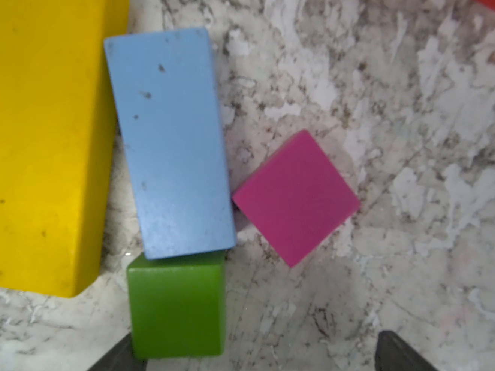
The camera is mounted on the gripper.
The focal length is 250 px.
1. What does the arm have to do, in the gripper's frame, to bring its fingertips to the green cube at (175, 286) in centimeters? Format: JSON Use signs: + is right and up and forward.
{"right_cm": -2.5, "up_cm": 3.1, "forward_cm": -0.2}
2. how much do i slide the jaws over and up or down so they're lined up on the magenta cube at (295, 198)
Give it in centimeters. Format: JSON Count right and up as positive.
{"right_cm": 1.2, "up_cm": 5.5}
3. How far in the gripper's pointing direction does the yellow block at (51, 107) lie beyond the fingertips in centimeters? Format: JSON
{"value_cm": 1.2}
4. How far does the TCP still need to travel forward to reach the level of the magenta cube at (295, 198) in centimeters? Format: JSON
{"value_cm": 0.8}
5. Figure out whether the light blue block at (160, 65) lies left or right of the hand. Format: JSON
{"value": "left"}
